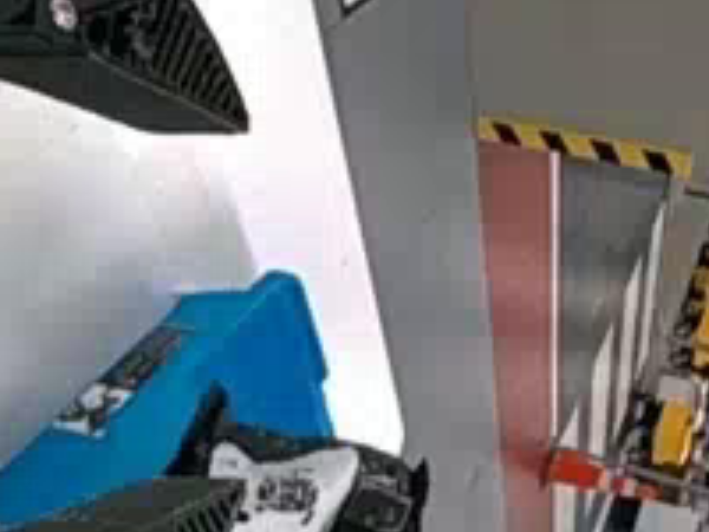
distance camera to point (430, 186) ... 2.64 metres.
distance from camera to point (547, 420) ... 4.79 metres.
farther from lens, point (547, 423) or point (427, 104) ... Point (547, 423).
distance from camera to point (565, 399) ... 5.13 metres.
point (565, 274) depth estimate ... 4.45 metres.
